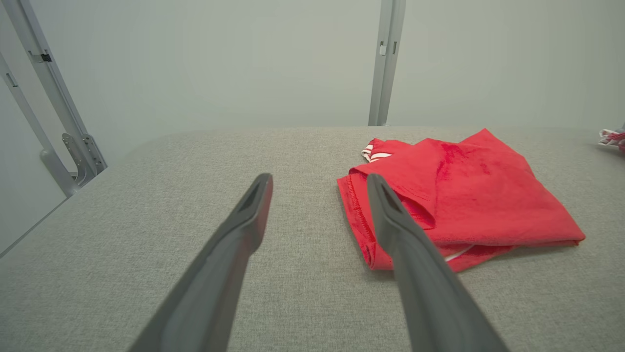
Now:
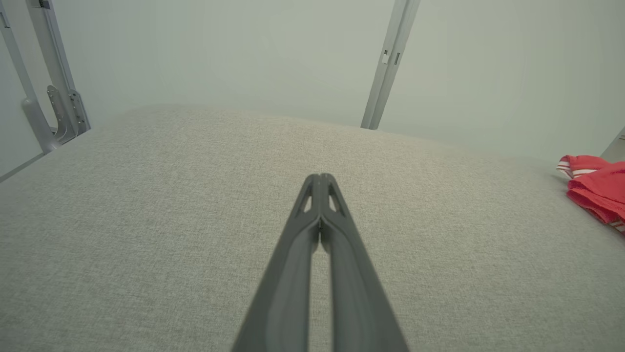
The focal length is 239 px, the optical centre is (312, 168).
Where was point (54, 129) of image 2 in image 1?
[75, 173]
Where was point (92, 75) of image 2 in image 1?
[100, 117]
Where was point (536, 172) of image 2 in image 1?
[566, 144]
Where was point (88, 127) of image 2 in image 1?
[105, 166]
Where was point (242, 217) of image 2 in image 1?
hidden
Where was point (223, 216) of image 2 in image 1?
hidden
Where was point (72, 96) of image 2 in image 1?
[86, 139]
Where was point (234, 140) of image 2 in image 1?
[238, 162]
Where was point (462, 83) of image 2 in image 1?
[468, 61]
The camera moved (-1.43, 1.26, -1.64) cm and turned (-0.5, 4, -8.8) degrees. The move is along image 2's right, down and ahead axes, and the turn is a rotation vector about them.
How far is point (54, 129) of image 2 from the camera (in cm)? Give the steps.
In image 1: (75, 173)
Lens distortion: too large to triangulate
Estimated depth ≈ 81.1 cm
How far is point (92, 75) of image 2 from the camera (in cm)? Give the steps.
In image 1: (100, 117)
Lens distortion: too large to triangulate
Estimated depth ≈ 75.1 cm
